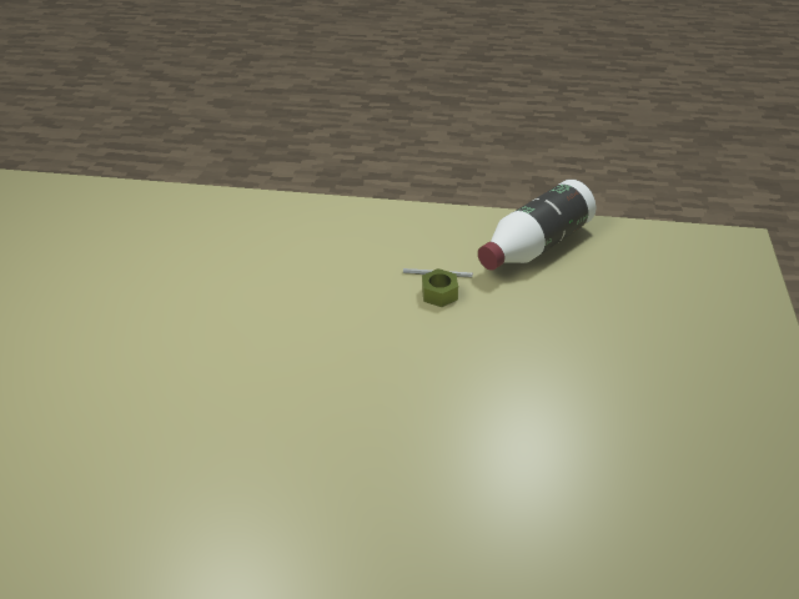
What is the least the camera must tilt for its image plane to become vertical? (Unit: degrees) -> 41
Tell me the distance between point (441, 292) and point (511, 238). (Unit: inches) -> 4
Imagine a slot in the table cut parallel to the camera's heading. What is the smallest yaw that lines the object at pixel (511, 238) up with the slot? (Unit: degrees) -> 47
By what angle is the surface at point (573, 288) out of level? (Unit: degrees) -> 0
